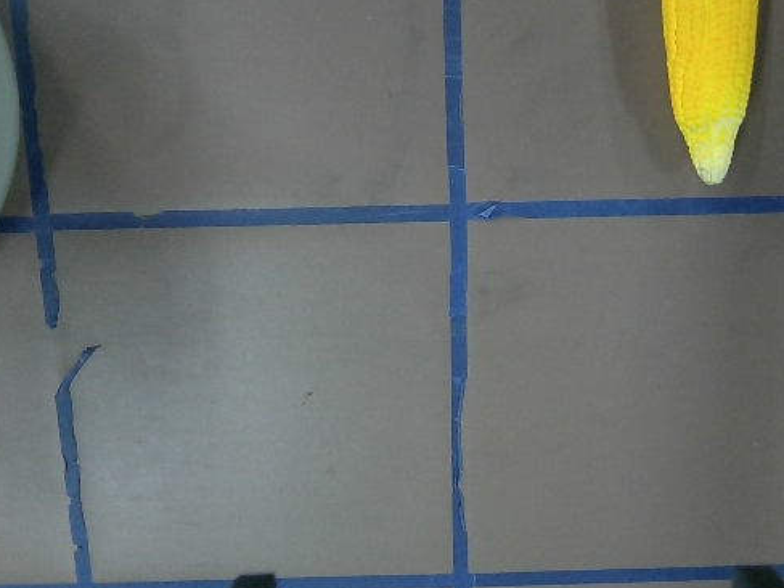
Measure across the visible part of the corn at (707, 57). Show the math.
Real size ≈ 4.5 cm
Edges: (665, 57), (755, 57)
Apparent size = 755 - 665 = 90 px
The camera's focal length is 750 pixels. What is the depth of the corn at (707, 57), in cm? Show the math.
Distance = focal length × real size / apparent size = 750 × 4.5 / 90 = 37.5 cm
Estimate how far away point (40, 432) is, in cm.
46.3
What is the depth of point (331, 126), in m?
0.428
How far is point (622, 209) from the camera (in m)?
0.441
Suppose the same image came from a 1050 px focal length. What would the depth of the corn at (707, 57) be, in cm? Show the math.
Distance = focal length × real size / apparent size = 1050 × 4.5 / 90 = 52.5 cm
